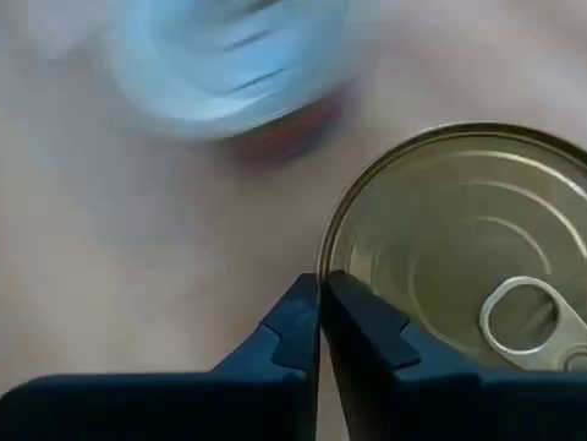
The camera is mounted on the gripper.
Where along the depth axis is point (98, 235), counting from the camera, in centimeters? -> 15.0 centimeters from the camera.
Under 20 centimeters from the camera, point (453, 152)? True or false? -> True.
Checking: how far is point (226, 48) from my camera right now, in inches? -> That's 5.7 inches.
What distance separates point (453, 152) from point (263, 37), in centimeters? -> Best guess: 7.9 centimeters.
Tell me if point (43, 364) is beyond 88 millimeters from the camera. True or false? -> True.
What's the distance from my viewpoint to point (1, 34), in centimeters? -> 16.6 centimeters from the camera.
